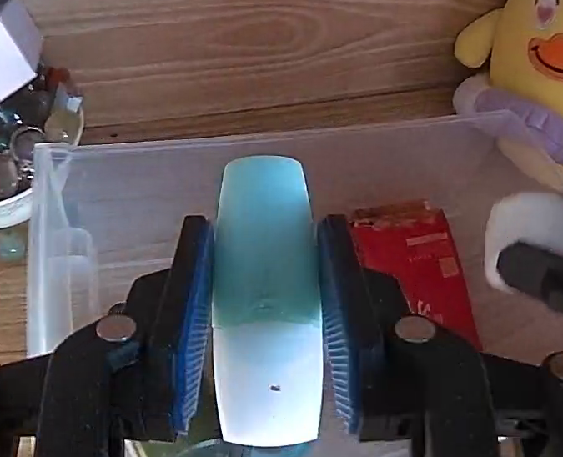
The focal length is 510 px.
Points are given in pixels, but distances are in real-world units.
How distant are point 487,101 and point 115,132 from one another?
0.810 ft

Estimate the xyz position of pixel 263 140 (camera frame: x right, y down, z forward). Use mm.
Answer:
(-8, -40, 230)

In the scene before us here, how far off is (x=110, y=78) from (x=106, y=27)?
3.7cm

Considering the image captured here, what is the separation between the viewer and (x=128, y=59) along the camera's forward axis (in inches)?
11.49

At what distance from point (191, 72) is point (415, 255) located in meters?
0.180

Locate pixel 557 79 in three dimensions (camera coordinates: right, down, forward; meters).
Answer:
(0.174, -0.084, 0.277)

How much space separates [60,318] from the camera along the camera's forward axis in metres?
0.188

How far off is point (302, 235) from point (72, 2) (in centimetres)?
21.8

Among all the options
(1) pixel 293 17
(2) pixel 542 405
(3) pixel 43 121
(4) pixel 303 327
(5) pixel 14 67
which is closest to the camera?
(2) pixel 542 405

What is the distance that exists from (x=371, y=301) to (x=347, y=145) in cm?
16.5

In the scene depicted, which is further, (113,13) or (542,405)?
(113,13)

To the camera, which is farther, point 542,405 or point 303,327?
point 303,327

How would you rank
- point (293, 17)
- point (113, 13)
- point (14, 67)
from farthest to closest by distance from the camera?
point (293, 17)
point (113, 13)
point (14, 67)

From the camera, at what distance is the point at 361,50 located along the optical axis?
0.351m

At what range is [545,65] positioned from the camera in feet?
0.926

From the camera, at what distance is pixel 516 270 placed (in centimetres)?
16.8

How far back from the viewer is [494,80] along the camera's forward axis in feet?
1.092

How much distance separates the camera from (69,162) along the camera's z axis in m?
0.207

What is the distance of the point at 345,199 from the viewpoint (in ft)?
0.939

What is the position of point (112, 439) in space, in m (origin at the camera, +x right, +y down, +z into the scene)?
(-0.023, 0.031, 0.066)

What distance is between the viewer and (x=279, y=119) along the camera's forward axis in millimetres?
361

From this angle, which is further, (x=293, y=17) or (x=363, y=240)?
(x=293, y=17)

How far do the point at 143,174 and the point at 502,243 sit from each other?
15.5 cm
